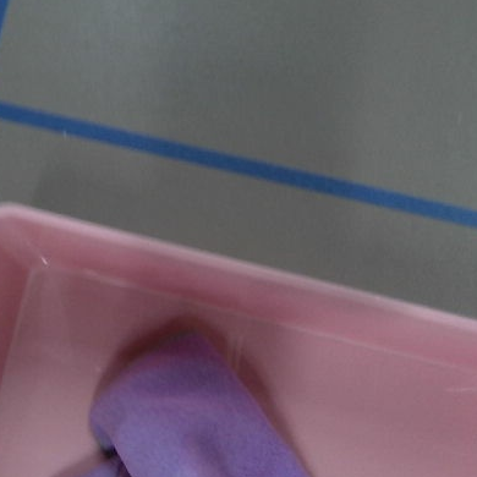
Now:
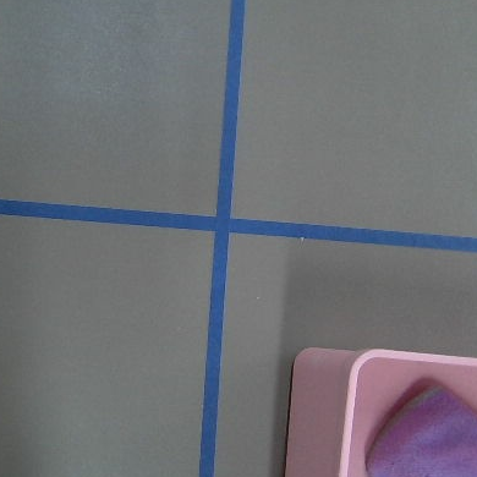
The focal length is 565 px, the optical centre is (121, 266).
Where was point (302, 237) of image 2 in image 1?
[64, 133]
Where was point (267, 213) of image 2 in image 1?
[27, 99]
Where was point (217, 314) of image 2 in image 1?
out of view
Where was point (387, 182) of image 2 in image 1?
[177, 87]
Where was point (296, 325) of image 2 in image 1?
hidden
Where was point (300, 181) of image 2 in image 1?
[73, 70]
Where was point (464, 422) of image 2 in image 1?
[203, 372]
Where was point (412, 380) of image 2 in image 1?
[168, 322]
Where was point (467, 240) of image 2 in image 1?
[265, 168]
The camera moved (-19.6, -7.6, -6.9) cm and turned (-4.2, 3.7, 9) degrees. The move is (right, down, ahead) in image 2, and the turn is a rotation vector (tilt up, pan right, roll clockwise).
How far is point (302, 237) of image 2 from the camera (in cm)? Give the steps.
Same point in image 1: (64, 133)
Lens distortion: small
Without the rotation = (64, 133) rotated by (4.2, -3.7, -9) degrees = (1, 101)
Disparity in x = 1 - 302 = -301 px
Pixels from centre = 1 - 121 = -120 px
Depth = (focal length * move right - pixels from centre * move ahead) / disparity = (565 * (-19.6) - (-120) * (-6.9)) / (-301) = (-11074 - 828) / (-301) = -11902 / (-301) = 39.5 cm
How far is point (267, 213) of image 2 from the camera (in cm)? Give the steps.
Same point in image 1: (27, 99)
Lens distortion: small
Without the rotation = (27, 99) rotated by (4.2, -3.7, -9) degrees = (-43, 71)
Disparity in x = -43 - 267 = -310 px
Pixels from centre = -43 - 121 = -164 px
Depth = (focal length * move right - pixels from centre * move ahead) / disparity = (565 * (-19.6) - (-164) * (-6.9)) / (-310) = (-11074 - 1131.6) / (-310) = -12205.6 / (-310) = 39.4 cm
